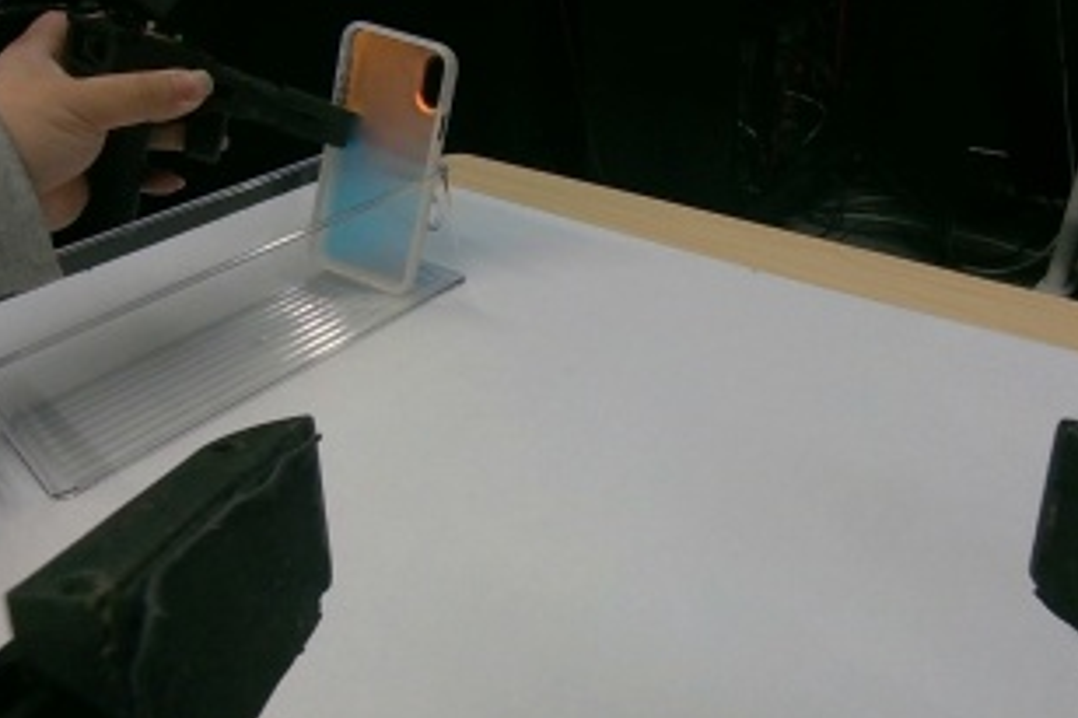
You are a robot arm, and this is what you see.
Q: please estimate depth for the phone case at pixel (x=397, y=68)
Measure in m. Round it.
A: ~0.44 metres
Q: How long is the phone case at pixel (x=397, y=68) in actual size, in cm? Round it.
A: ~14 centimetres
